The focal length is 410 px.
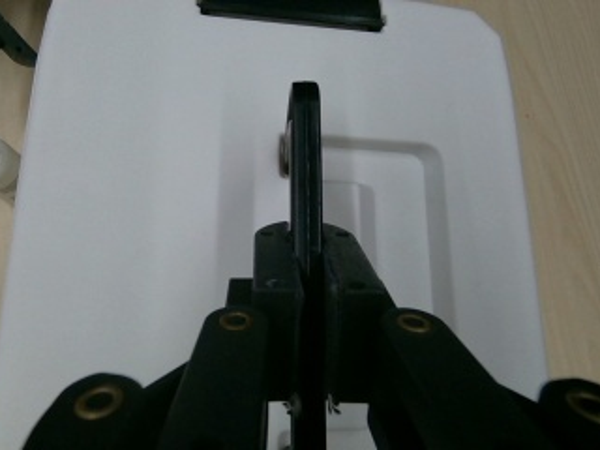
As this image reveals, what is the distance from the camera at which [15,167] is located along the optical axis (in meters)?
0.229

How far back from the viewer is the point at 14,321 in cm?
9.2

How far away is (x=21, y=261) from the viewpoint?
0.097 meters

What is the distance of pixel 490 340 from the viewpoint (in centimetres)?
12.7

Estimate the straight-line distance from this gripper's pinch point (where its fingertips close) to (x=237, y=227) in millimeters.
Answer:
19

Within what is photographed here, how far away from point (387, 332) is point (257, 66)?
0.105m

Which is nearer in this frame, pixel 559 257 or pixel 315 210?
pixel 315 210

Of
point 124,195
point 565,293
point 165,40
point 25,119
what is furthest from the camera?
point 565,293

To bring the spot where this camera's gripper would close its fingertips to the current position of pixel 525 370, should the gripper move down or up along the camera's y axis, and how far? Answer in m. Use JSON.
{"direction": "down", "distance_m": 0.036}

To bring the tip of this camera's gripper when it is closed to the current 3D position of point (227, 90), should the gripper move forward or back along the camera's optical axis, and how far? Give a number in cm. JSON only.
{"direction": "forward", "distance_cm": 2.0}

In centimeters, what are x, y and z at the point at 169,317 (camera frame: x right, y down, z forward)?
(-3.4, 2.4, 10.4)

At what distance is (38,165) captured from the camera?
10.7 cm

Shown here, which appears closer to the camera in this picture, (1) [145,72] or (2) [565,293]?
(1) [145,72]

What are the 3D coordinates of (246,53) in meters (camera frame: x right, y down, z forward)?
(-0.019, -0.059, 0.139)

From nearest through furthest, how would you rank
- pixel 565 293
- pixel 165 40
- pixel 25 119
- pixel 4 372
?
pixel 4 372
pixel 165 40
pixel 25 119
pixel 565 293

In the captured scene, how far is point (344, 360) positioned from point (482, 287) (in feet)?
0.244

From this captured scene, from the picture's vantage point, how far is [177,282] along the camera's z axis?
10.8 cm

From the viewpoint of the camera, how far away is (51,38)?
123mm

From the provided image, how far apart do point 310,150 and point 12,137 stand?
28.2cm

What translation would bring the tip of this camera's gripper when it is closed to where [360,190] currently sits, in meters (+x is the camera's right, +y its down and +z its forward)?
(0.022, -0.018, 0.027)

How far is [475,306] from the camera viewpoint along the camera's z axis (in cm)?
12.9

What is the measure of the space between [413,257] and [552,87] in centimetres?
31.9

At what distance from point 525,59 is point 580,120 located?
2.73 inches

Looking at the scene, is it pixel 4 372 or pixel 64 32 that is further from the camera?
pixel 64 32

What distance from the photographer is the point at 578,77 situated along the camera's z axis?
376 millimetres

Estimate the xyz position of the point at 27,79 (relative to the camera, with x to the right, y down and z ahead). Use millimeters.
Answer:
(-205, -110, 286)

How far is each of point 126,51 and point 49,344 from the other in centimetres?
9.3
